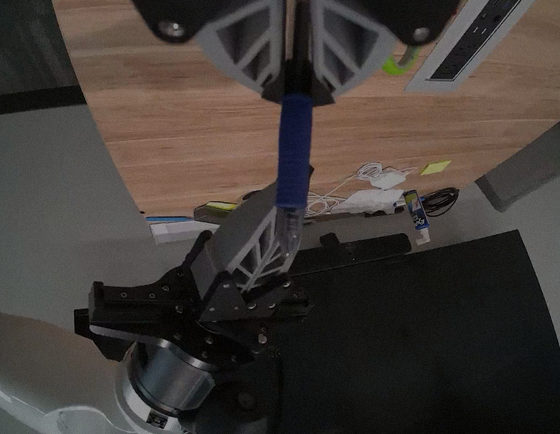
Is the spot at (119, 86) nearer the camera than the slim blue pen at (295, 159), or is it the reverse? the slim blue pen at (295, 159)
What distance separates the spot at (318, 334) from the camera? 978 millimeters
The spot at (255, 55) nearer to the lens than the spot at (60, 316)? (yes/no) yes
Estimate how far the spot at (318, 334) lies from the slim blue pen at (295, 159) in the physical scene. 961 millimeters
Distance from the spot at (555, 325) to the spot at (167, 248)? 1695 millimeters
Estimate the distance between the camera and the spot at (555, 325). 1236 millimeters
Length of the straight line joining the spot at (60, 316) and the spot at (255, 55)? 1204 millimeters
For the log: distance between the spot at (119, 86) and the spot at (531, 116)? 927 millimeters
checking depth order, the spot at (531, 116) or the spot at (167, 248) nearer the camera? the spot at (531, 116)
